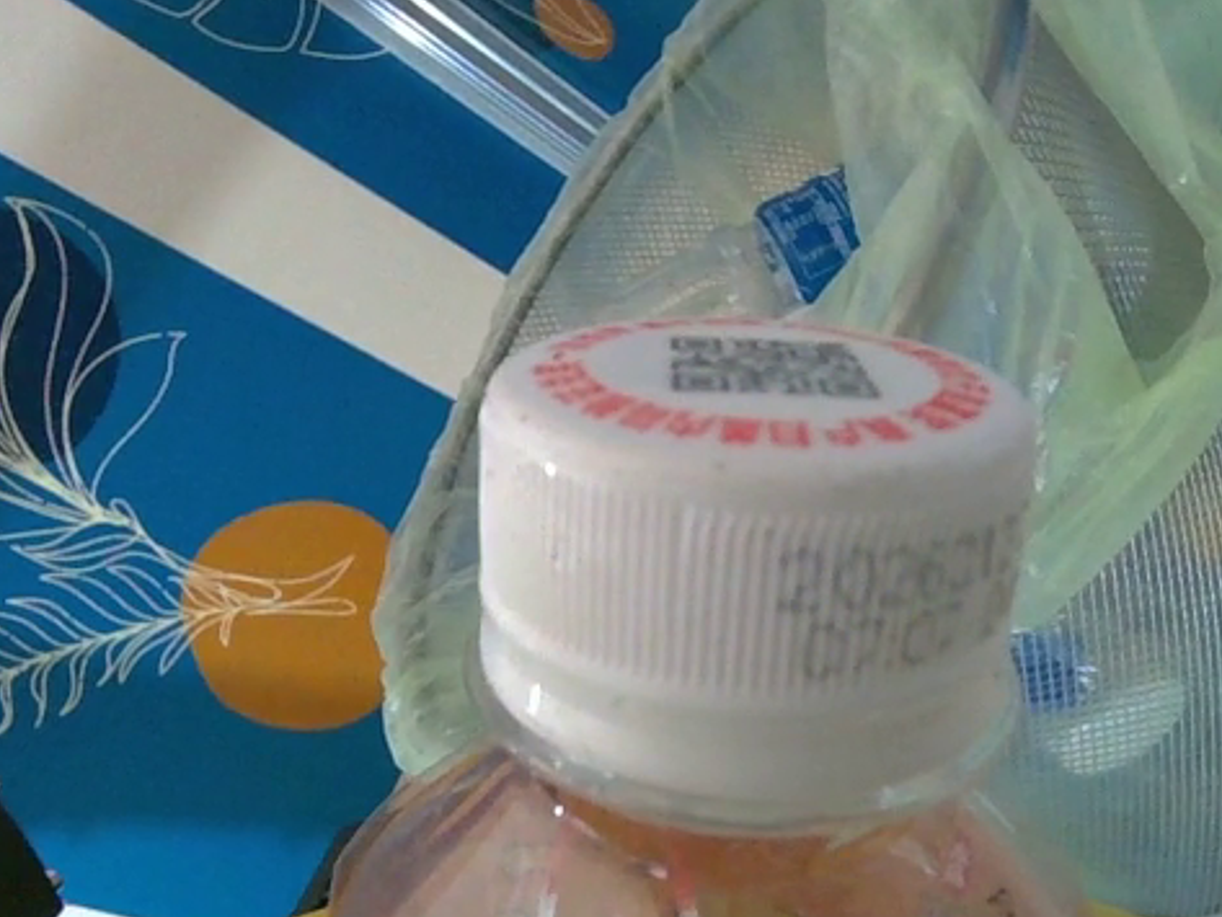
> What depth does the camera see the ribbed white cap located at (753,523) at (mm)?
57 mm
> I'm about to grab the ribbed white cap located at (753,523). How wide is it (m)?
0.035 m
